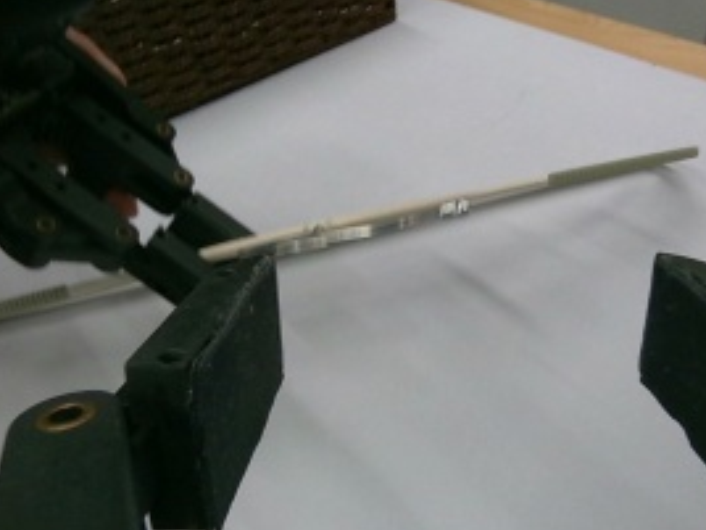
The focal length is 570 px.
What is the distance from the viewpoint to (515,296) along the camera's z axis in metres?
0.269

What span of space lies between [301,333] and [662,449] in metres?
0.161

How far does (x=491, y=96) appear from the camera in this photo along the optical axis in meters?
0.405

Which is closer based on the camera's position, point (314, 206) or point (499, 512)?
point (499, 512)

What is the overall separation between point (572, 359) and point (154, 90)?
13.43 inches

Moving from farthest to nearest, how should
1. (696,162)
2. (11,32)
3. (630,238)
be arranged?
(696,162), (630,238), (11,32)

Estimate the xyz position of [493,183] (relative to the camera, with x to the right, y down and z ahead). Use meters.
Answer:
(0.084, -0.049, 0.332)

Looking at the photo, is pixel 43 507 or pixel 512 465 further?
pixel 512 465

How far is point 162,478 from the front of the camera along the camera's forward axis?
76 millimetres

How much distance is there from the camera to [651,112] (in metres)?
0.361

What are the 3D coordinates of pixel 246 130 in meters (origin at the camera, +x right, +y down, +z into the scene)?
(-0.075, -0.096, 0.417)

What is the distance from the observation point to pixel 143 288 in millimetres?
312

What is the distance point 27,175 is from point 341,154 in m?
0.217

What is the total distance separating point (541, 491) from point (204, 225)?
6.30 inches

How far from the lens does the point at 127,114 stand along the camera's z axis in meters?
0.228

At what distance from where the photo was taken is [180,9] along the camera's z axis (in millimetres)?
406

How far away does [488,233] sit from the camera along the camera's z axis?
30.3 centimetres
